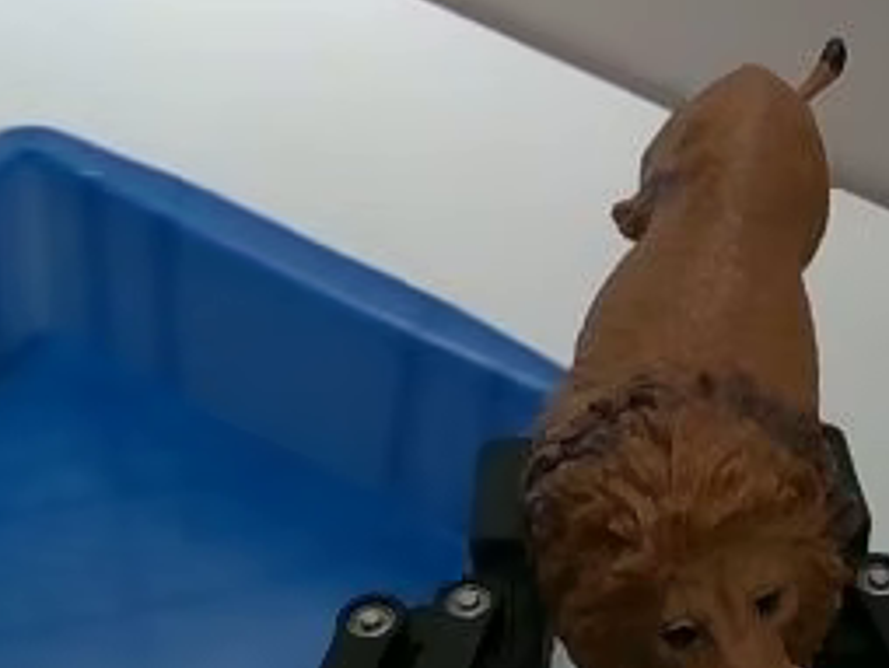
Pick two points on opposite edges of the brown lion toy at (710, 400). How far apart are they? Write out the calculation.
Real span ~ 2.8 cm
Edges: (551, 405), (817, 397)
Apparent span = sqrt((817 - 551)**2 + (405 - 397)**2) = 266 px
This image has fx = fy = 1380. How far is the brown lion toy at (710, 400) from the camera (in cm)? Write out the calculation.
Depth = focal length * real span / apparent span = 1380 * 2.8 / 266 = 14.5 cm
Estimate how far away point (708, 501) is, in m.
0.130
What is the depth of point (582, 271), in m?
0.470
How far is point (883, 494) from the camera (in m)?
0.420
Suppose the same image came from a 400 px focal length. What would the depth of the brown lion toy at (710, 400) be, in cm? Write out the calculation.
Depth = focal length * real span / apparent span = 400 * 2.8 / 266 = 4.2 cm
